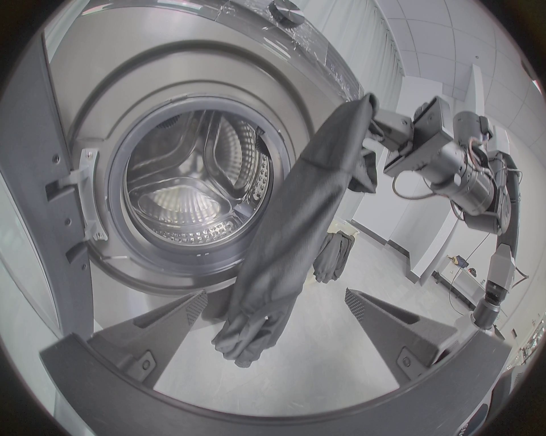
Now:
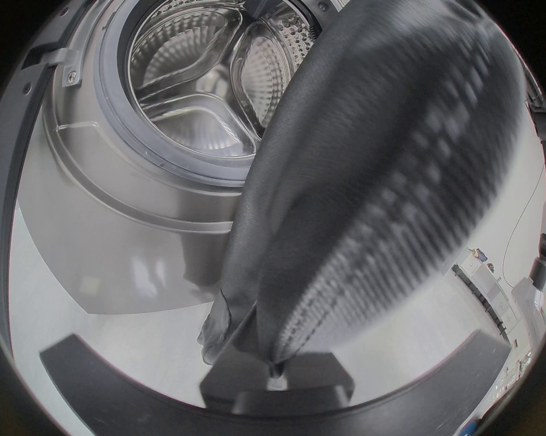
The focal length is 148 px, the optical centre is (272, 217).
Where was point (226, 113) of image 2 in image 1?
[205, 187]
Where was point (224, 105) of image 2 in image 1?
[203, 181]
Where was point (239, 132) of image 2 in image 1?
[217, 197]
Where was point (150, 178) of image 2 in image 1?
[166, 279]
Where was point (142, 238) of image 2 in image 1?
[163, 303]
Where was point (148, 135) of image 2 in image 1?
[161, 262]
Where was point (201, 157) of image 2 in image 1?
[190, 254]
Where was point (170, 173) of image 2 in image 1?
[176, 276]
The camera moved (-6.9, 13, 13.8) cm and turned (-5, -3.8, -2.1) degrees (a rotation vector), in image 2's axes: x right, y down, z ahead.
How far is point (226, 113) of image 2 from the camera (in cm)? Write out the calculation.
In image 1: (205, 187)
Lens distortion: too large to triangulate
Estimated depth ≈ 35.3 cm
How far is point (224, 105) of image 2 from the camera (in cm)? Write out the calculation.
In image 1: (203, 181)
Lens distortion: too large to triangulate
Estimated depth ≈ 33.4 cm
